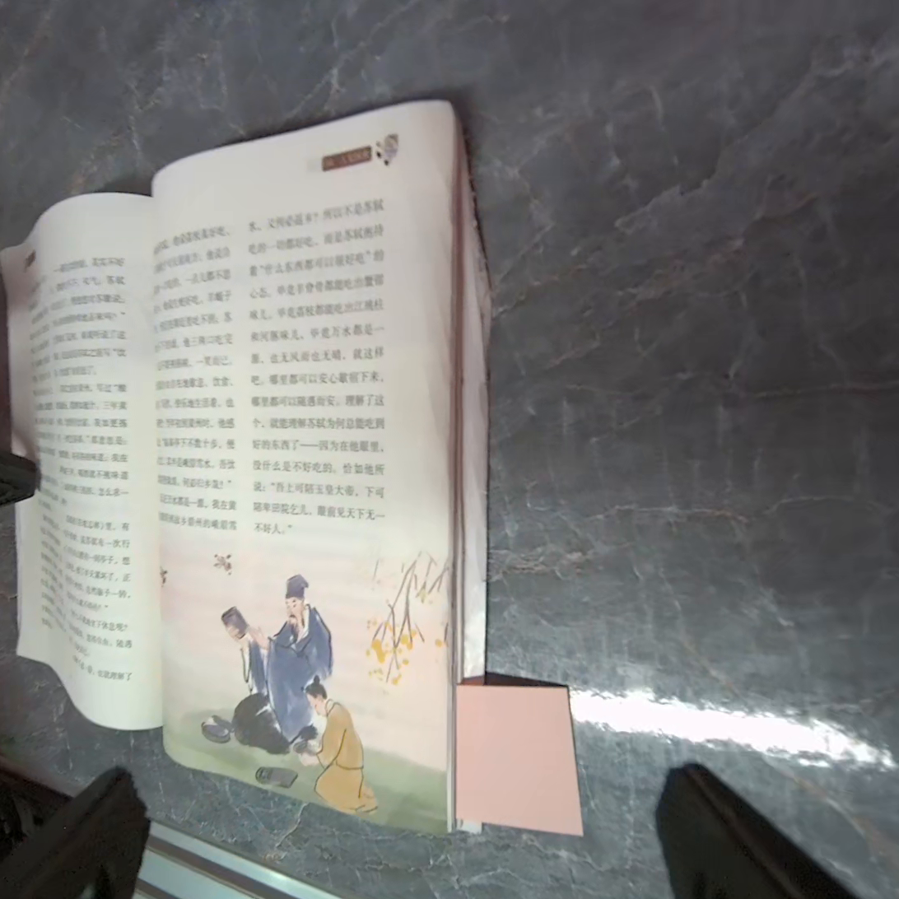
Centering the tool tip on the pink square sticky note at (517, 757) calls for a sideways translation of 46 mm right.
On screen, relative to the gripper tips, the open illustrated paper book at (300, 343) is higher.
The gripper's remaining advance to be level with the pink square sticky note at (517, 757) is 85 mm.
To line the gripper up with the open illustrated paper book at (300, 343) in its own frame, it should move 44 mm left and 31 mm up.
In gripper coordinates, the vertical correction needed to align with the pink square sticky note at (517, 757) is 94 mm down.
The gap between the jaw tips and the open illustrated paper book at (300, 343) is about 191 mm.
